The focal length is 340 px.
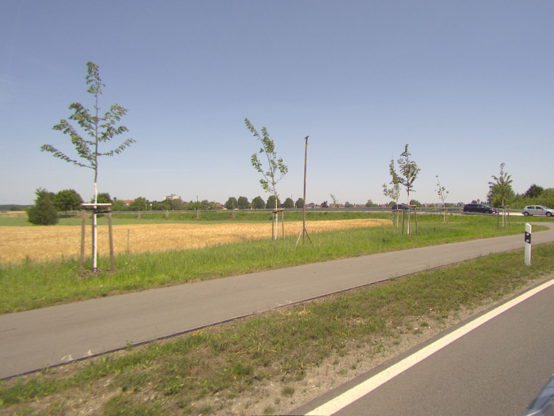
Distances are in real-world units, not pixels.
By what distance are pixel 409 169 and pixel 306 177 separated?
24.2 feet

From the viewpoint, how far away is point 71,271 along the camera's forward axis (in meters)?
8.34

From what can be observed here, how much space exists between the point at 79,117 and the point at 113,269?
155 inches

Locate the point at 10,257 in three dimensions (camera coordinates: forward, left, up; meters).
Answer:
(11.79, 8.87, -1.57)

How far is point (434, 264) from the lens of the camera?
9.38 meters

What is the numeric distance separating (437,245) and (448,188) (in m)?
24.5

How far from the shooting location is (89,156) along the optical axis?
8884mm

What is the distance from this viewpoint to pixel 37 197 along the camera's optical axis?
61516 millimetres

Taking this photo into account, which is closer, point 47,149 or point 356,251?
point 47,149

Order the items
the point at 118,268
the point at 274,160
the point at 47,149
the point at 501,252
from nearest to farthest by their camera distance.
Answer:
the point at 47,149
the point at 118,268
the point at 501,252
the point at 274,160

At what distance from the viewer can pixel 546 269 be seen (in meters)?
7.81

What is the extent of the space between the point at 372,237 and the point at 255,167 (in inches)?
285

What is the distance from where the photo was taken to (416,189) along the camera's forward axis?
1837cm

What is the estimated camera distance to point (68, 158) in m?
8.87

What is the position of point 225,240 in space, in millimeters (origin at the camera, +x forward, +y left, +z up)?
(19071, 2809, -1714)

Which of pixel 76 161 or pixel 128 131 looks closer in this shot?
pixel 76 161

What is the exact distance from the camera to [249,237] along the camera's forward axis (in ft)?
67.4

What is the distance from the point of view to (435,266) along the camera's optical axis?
30.0ft

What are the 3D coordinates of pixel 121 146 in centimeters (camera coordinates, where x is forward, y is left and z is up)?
(927, 412, 158)

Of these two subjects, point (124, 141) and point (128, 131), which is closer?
point (124, 141)

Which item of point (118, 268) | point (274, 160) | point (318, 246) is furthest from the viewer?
point (274, 160)

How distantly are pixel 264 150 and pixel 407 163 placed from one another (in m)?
7.78

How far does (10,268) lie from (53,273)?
2935mm
